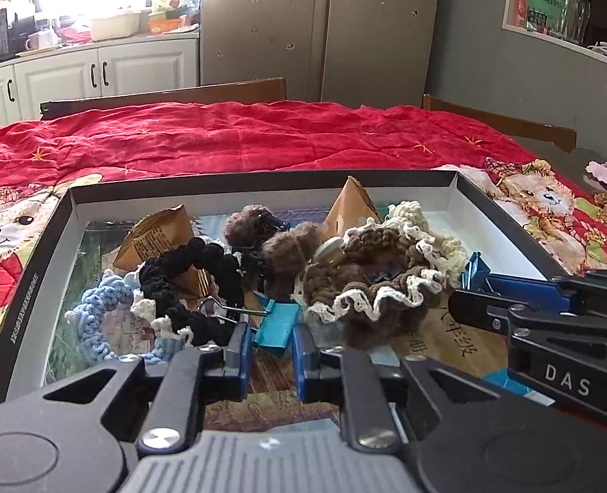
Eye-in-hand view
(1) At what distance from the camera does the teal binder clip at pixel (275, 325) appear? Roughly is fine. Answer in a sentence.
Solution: The depth is 7in.
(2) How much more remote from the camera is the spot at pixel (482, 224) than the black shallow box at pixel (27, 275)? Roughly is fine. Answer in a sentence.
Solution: I'd say 5in.
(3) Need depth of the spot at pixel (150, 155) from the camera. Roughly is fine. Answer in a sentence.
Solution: The depth is 14in.
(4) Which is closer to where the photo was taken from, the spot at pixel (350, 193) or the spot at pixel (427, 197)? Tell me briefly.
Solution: The spot at pixel (350, 193).
